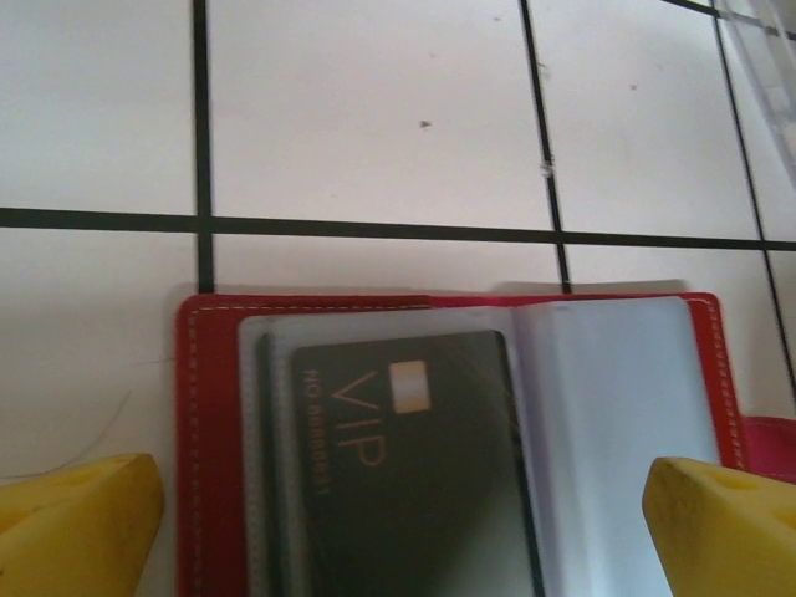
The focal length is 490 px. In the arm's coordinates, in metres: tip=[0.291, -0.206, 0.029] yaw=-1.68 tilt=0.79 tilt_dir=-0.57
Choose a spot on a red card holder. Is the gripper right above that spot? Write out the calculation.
Red card holder: pixel (212, 540)
Spot straight below the gripper: (382, 474)
Offset right in the image ≈ -0.032 m
Offset up in the image ≈ -0.012 m
Image right, in the arm's axes = (cos(yaw), sin(yaw)) = (cos(-1.68), sin(-1.68)) = (-0.109, -0.994)
Image up, in the arm's axes = (-sin(yaw), cos(yaw)) = (0.994, -0.109)
Move = offset right × image right + offset up × image up = -0.032 × (-0.109, -0.994) + (-0.012) × (0.994, -0.109) = (-0.008, 0.033) m
Goal = tip + move = (0.291, -0.206) + (-0.008, 0.033) = (0.283, -0.173) m
Length of the move = √((-0.008)² + 0.033²) = 0.034 m
Lined up (within 0.02 m)? 0.034 ≥ 0.02, so no
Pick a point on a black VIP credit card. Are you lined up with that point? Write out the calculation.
Black VIP credit card: pixel (418, 509)
Spot straight below the gripper: (382, 474)
Offset right in the image ≈ 0.009 m
Offset up in the image ≈ -0.007 m
Image right, in the arm's axes = (cos(yaw), sin(yaw)) = (cos(-1.68), sin(-1.68)) = (-0.109, -0.994)
Image up, in the arm's axes = (-sin(yaw), cos(yaw)) = (0.994, -0.109)
Move = offset right × image right + offset up × image up = 0.009 × (-0.109, -0.994) + (-0.007) × (0.994, -0.109) = (-0.008, -0.008) m
Goal = tip + move = (0.291, -0.206) + (-0.008, -0.008) = (0.283, -0.214) m
Length of the move = √((-0.008)² + (-0.008)²) = 0.011 m
Lined up (within 0.02 m)? 0.011 < 0.02, so yes
